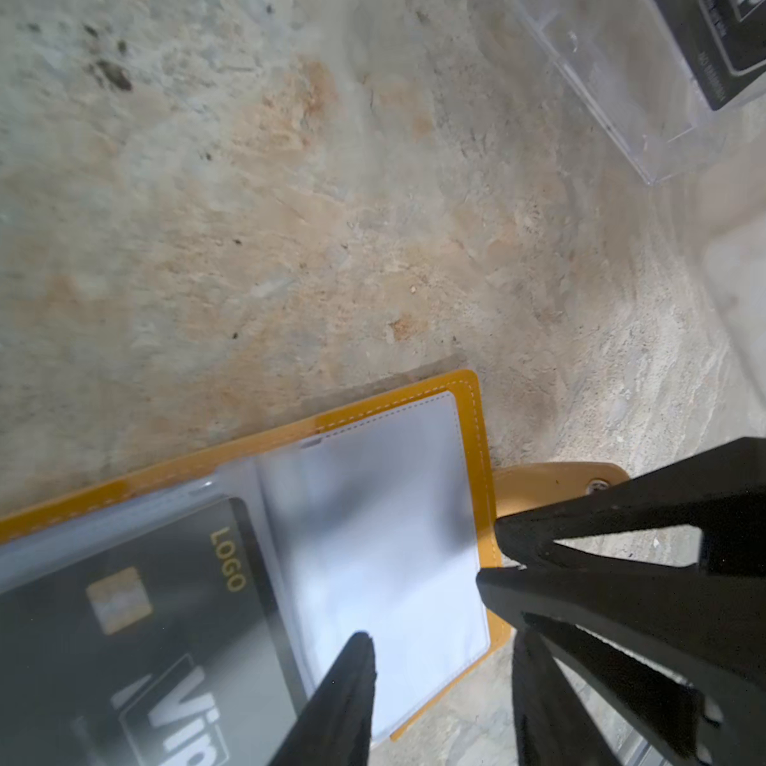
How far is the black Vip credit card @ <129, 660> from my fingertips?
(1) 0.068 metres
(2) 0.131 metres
1
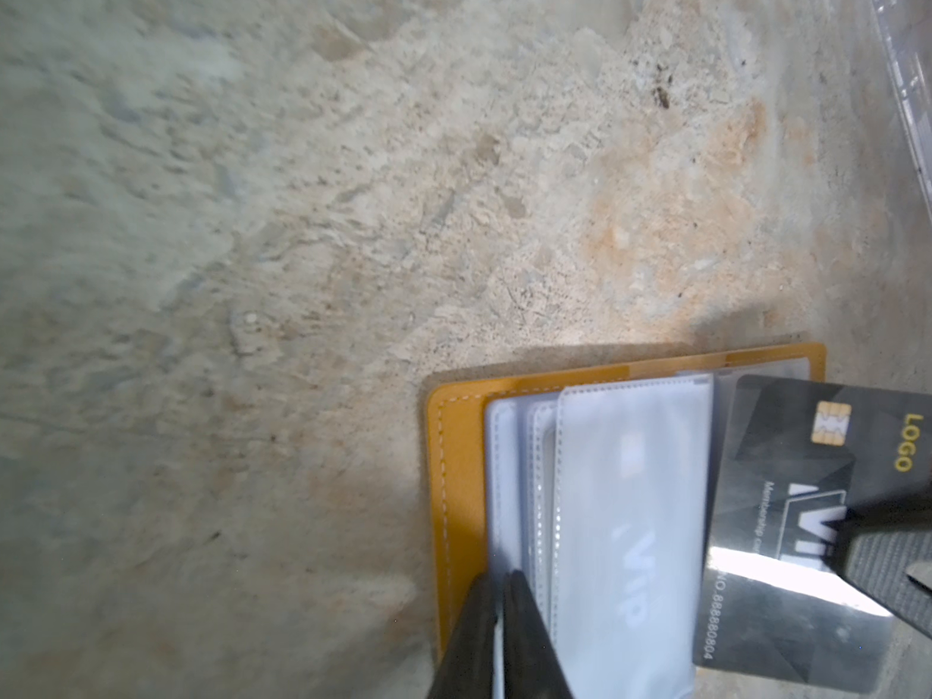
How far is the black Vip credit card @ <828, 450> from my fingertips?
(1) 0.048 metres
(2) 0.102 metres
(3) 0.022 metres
2
